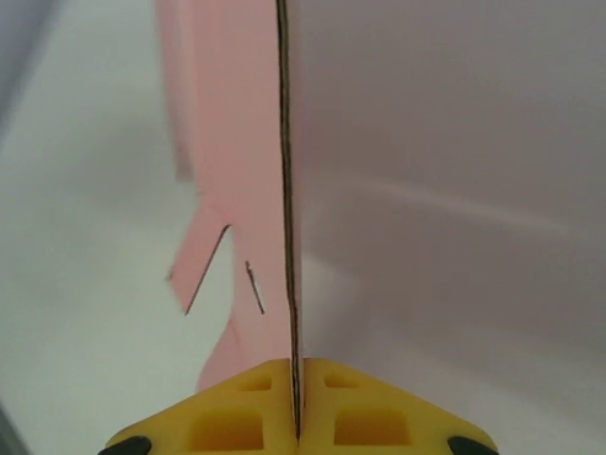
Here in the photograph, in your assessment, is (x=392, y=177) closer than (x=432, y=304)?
No

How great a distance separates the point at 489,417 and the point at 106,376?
260 mm

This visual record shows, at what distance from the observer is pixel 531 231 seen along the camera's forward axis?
19.8 centimetres

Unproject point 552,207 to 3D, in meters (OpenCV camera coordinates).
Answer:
(0.101, -0.008, 0.196)

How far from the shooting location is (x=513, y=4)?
0.755 ft

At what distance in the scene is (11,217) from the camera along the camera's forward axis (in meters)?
0.520

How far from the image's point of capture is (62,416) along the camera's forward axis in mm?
358

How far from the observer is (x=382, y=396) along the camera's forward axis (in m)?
0.077

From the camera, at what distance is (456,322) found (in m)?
0.206

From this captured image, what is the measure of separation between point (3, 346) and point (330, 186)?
1.212 ft

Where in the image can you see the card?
[283, 155]

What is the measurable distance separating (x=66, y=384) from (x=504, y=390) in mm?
318

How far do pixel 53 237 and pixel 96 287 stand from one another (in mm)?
105

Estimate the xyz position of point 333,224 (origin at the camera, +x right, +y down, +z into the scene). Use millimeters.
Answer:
(16, -2, 259)

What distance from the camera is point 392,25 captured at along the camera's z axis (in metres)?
0.272

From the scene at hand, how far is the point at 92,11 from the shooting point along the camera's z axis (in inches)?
21.67

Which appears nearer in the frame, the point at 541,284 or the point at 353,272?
the point at 541,284
